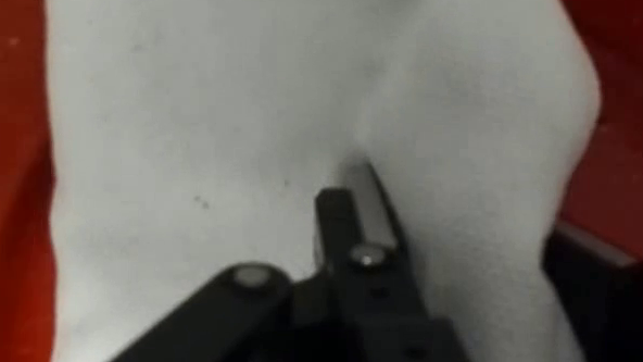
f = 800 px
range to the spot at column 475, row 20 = 0.143 metres
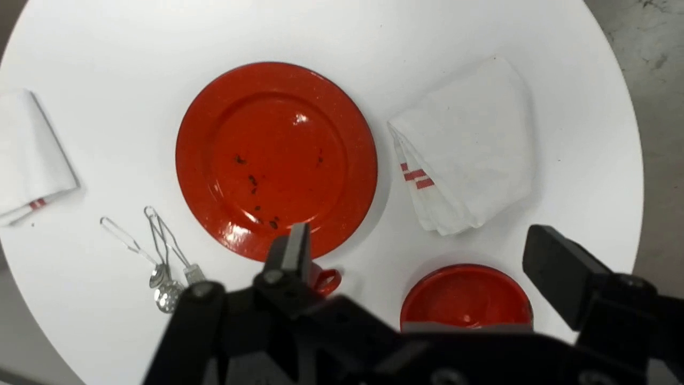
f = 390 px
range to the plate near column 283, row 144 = 0.511 metres
